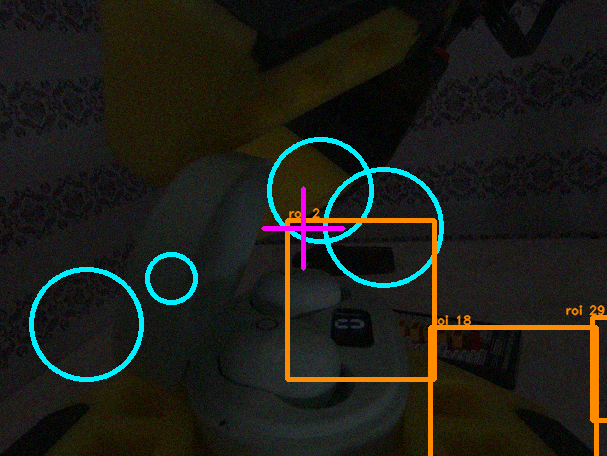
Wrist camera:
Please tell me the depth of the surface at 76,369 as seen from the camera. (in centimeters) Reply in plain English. Around 49.2cm.
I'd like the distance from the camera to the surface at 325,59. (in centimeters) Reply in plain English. Looks like 6.3cm.
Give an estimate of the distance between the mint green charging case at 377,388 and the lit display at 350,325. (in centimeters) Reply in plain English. Somewhere around 1.9cm.
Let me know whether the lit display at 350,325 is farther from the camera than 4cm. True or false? True
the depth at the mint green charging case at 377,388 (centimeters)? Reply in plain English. Maybe 5.8cm.
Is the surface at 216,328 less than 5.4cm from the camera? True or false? False
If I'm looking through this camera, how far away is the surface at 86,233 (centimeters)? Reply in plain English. 57.1cm, roughly.
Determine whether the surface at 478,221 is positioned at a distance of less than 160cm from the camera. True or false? True
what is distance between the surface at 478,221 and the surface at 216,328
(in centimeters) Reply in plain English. It comes to 66.5cm.
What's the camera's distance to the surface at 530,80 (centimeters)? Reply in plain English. Maybe 54.0cm.
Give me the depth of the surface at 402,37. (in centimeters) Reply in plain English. It's roughly 6.9cm from the lens.
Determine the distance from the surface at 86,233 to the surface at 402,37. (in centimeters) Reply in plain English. I get 61.1cm.
